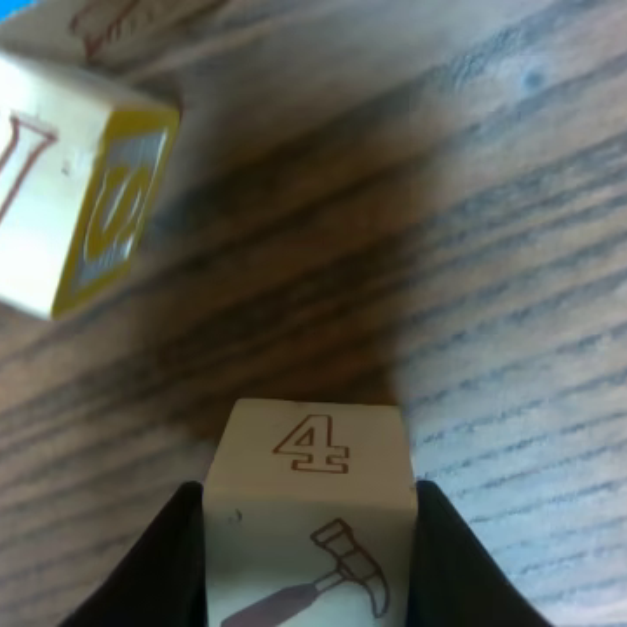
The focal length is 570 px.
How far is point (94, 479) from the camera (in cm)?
11.6
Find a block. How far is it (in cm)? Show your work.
Pixel: (310, 498)
Endpoints: (204, 512), (415, 512)
Size in pixels = 415 − 204 = 211 px
True size ≈ 3.0 cm
Depth = focal length × true size / size in pixels = 570 × 3.0 / 211 = 8.1 cm
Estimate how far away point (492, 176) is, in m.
0.091
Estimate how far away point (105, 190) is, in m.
0.073
